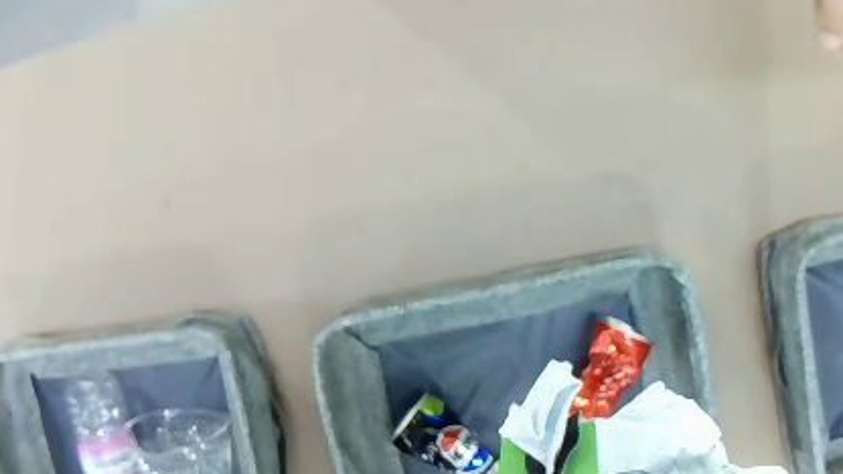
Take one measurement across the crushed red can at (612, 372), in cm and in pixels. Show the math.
Physical size ≈ 4.1 cm
Edges: (586, 363), (636, 380)
Size in pixels = √((636 - 586)² + (380 - 363)²) = 53 px
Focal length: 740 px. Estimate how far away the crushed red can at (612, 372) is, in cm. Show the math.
Distance = focal length · physical size / size in pixels = 740 · 4.1 / 53 = 57.2 cm
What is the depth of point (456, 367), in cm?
60.4
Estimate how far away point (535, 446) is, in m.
0.138
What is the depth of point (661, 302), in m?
0.590
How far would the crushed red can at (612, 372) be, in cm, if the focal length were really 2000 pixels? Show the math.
Distance = focal length · physical size / size in pixels = 2000 · 4.1 / 53 = 154.7 cm
